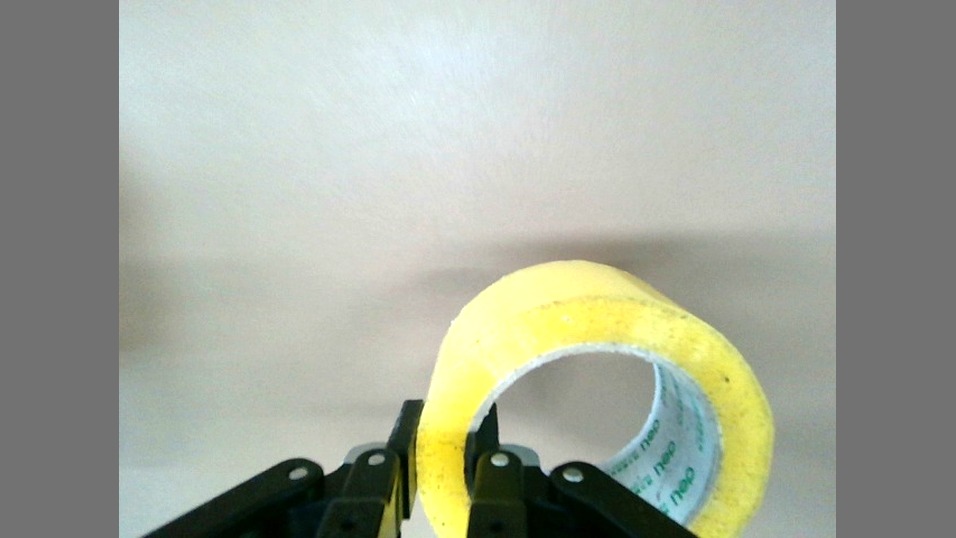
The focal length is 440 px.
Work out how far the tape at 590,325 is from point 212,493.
31.2 centimeters.
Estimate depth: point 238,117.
23.3 centimeters.
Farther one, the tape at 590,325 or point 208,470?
Point 208,470.
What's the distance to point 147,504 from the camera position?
30.7 centimeters.
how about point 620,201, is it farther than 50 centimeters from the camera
No.
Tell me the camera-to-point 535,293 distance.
13.6 centimeters.
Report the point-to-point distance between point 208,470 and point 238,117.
23.6 centimeters.
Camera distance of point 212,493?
29.9 centimeters.
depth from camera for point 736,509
13.6 centimeters.
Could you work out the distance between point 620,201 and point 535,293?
10.9 centimeters.
